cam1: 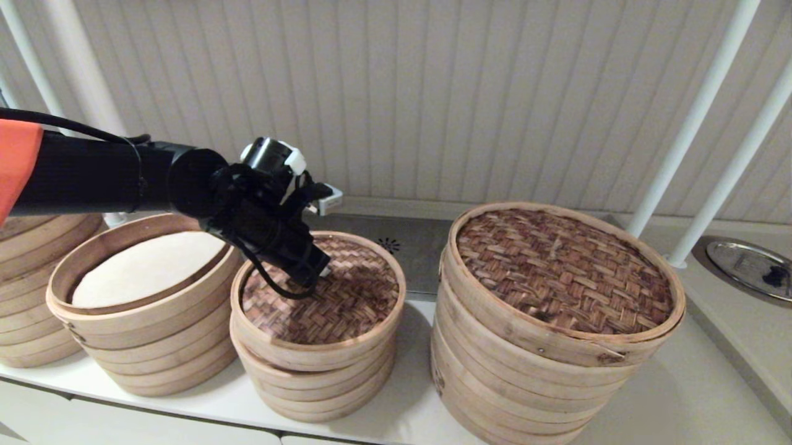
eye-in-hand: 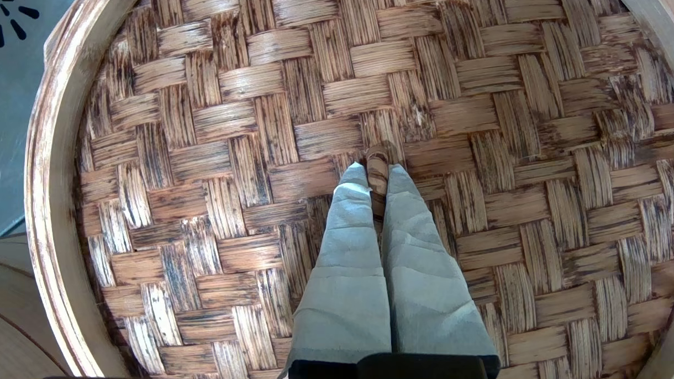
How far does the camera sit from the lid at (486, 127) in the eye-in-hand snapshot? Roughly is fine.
The depth of the lid at (486, 127) in the eye-in-hand snapshot is 15 cm.
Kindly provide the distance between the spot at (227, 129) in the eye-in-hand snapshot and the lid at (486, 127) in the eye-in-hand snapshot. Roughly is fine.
Straight-line distance, the spot at (227, 129) in the eye-in-hand snapshot to the lid at (486, 127) in the eye-in-hand snapshot: 11 cm.
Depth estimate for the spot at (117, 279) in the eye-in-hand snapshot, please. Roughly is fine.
The spot at (117, 279) in the eye-in-hand snapshot sits 16 cm from the camera.
